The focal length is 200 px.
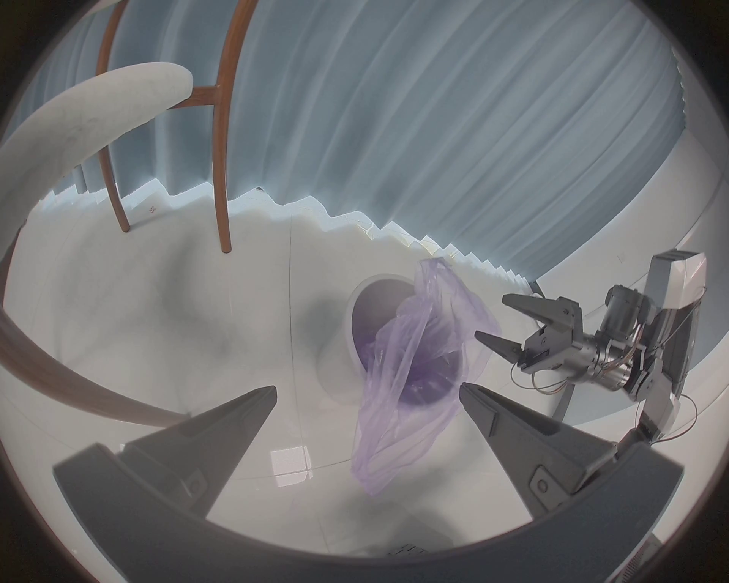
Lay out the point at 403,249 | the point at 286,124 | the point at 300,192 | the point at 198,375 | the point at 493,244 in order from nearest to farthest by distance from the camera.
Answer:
the point at 198,375 → the point at 286,124 → the point at 300,192 → the point at 403,249 → the point at 493,244

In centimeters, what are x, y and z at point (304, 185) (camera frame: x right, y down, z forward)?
(-20.6, -36.4, 60.6)

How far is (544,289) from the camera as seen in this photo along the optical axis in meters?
1.548

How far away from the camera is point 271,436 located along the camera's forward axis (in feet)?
1.028

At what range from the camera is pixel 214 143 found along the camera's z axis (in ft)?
0.773

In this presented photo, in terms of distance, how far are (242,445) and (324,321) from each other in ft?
1.470

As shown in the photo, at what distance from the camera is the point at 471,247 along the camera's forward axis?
3.485ft

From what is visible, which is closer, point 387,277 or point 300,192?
point 387,277

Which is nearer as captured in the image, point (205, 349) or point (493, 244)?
point (205, 349)

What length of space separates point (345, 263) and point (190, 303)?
1.493ft

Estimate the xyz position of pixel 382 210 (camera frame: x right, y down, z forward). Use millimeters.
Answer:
(69, -327, 747)

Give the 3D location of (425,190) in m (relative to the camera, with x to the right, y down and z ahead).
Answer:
(0.246, -0.416, 0.730)

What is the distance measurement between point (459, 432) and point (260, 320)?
0.660 meters

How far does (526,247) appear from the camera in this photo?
1.077 metres

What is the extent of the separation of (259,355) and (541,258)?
1949 millimetres

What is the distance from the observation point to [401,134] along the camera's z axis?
0.516 metres

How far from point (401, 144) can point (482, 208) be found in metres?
0.487

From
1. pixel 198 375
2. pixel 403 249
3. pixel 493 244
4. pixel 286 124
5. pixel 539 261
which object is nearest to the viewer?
pixel 198 375

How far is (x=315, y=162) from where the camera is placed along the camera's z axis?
548 millimetres

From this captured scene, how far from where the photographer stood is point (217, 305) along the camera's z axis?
389 millimetres

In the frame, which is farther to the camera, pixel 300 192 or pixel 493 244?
pixel 493 244

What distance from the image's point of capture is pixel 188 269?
1.262 feet

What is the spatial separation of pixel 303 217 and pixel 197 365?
56.1cm
